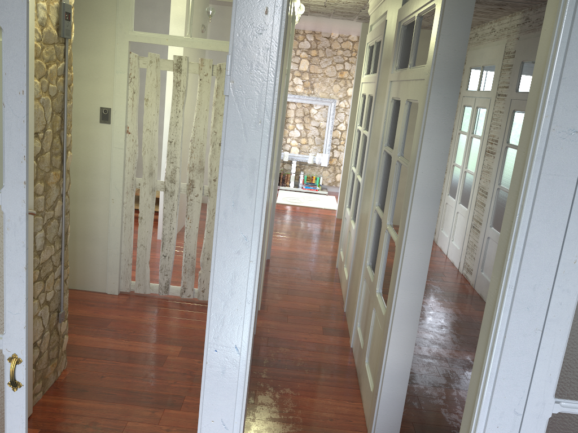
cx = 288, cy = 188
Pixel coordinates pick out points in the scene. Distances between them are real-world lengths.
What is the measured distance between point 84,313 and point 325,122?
6484 millimetres

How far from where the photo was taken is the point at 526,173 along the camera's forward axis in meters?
1.32

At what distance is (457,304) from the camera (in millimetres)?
5050

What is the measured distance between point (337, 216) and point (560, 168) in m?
6.65

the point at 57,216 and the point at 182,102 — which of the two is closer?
the point at 57,216

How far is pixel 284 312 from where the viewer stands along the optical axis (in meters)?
4.46

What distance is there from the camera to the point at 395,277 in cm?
267

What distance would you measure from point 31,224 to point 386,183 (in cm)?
237

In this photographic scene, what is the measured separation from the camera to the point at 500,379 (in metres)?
1.40

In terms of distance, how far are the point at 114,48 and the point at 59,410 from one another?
2.66 metres

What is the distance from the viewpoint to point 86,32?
13.1ft

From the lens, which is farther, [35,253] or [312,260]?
[312,260]

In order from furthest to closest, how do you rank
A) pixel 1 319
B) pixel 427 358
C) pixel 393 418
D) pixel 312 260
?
pixel 312 260, pixel 427 358, pixel 393 418, pixel 1 319

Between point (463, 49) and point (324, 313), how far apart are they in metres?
2.84

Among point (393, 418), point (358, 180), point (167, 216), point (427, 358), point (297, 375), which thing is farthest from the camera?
point (358, 180)

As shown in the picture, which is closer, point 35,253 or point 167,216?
point 35,253

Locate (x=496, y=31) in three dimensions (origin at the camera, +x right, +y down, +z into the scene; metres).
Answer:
(2.39, -1.81, 5.75)

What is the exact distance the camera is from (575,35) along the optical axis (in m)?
1.21

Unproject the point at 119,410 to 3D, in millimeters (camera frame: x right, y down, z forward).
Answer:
(-997, 1311, 2946)

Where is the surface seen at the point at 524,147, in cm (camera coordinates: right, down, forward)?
(64, -11, 136)

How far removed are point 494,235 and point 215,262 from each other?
175 inches

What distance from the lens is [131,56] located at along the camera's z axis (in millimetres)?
4053

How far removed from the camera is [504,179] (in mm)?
5084
